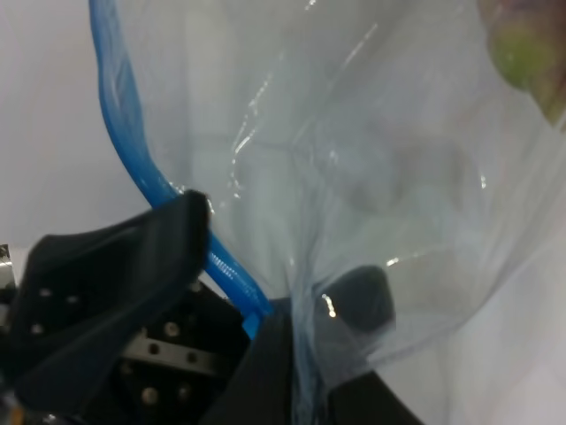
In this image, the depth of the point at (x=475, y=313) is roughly 10.4 in.
